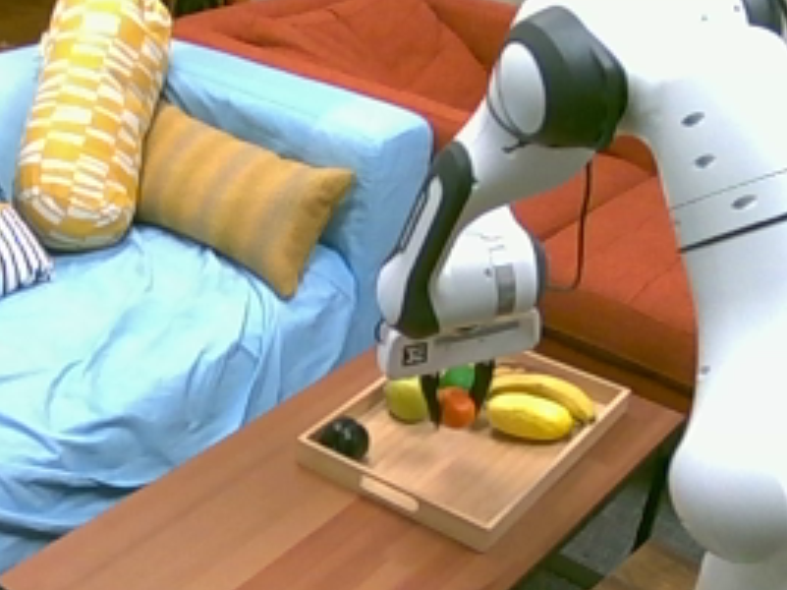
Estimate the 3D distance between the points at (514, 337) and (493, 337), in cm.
2.8
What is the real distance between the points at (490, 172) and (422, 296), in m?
0.17
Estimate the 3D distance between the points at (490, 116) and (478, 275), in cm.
19.9
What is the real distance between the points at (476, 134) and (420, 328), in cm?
22.0
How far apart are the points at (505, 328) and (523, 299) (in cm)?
17.9
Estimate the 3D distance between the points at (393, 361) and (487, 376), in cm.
14.0
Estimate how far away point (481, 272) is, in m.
1.21
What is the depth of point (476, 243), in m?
1.23
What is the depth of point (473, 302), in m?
1.21
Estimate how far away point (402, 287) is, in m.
1.21
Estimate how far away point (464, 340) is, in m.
1.40
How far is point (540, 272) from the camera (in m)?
1.22
